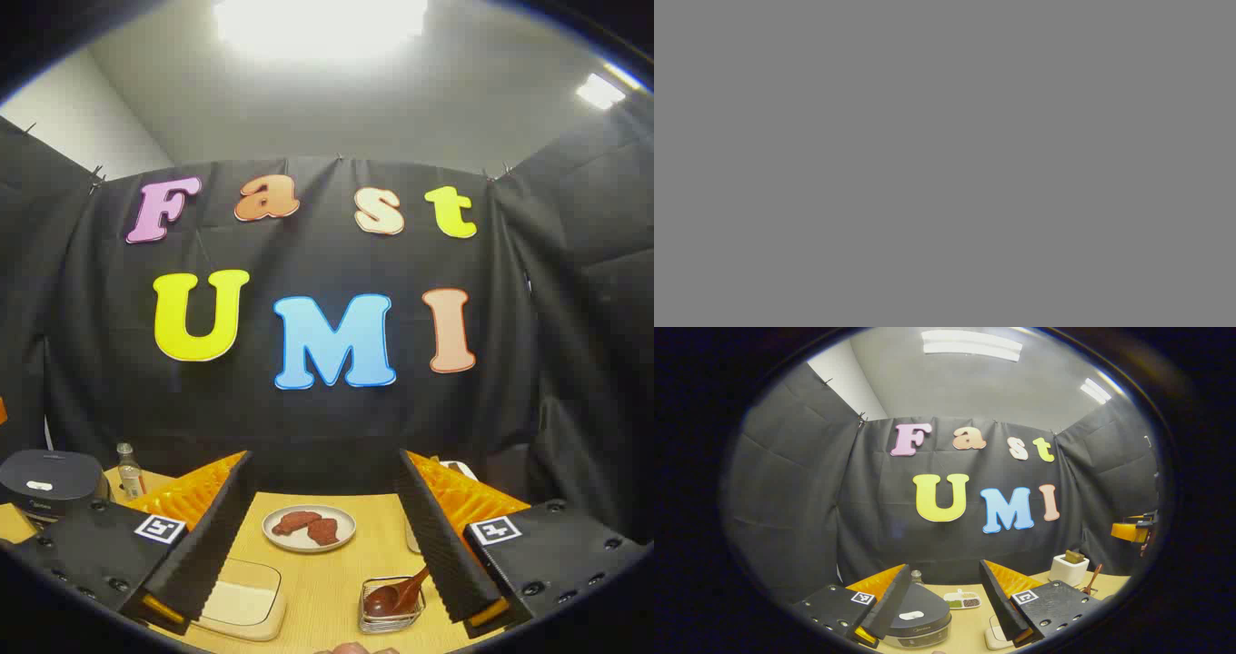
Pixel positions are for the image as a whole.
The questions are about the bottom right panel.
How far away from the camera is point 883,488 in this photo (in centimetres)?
88.6

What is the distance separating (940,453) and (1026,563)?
3.568ft

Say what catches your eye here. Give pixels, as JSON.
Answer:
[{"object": "wooden spoon", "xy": [1097, 570]}, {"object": "white square ceramic holder", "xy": [1068, 570]}, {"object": "pale oval button", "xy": [911, 614]}]

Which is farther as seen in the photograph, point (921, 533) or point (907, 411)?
point (907, 411)

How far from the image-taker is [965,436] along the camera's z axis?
3.503 ft

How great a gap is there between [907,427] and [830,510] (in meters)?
0.93

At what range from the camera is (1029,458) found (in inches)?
40.56

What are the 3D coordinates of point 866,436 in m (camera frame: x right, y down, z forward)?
(-0.667, -0.536, 1.007)

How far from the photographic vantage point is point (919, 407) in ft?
7.44

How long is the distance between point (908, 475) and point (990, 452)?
2.032 ft

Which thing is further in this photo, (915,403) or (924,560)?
(915,403)

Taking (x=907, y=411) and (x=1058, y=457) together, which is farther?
(x=907, y=411)

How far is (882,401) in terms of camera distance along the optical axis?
2075 mm

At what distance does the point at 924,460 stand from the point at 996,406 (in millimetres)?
2051

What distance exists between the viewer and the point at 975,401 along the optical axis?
1988 mm

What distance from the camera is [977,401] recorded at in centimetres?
199.0

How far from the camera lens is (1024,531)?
839 millimetres

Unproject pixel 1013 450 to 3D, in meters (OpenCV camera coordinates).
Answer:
(0.542, -0.384, 1.036)
